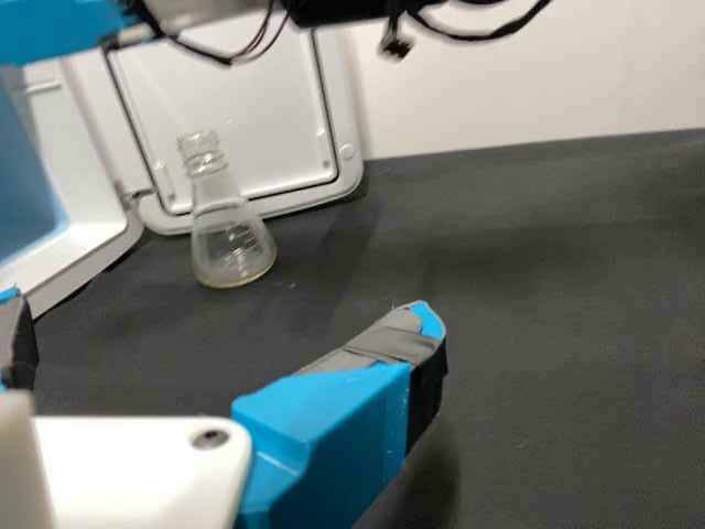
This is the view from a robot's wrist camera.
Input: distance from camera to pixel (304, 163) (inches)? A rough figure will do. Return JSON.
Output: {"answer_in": 22}
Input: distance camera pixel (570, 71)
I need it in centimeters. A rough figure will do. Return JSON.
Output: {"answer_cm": 61}
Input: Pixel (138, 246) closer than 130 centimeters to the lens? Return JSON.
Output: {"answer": true}
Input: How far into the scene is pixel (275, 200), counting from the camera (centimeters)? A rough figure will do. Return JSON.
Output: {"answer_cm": 57}
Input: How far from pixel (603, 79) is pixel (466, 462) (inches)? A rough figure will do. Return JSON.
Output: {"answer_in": 22}
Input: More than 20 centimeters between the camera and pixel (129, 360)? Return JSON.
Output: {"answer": true}
